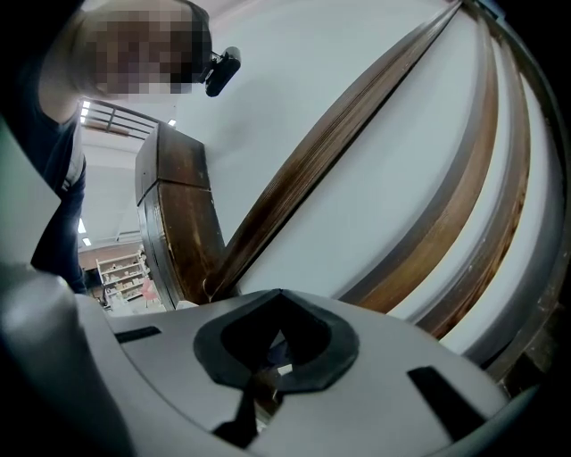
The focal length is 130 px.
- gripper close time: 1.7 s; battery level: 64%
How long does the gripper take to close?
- The gripper takes 1.7 s to close.
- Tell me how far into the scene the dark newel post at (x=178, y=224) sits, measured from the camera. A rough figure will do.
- 9 inches
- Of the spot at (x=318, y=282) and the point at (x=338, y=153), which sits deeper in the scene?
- The spot at (x=318, y=282)
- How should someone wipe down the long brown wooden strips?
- Gently, along the grain
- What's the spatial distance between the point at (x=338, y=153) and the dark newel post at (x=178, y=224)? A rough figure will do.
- 11 inches
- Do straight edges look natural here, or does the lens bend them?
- The wide lens bends them
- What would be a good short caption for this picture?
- Gripper beside curved wooden strips
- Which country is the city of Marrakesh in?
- Marrakesh is in Morocco.
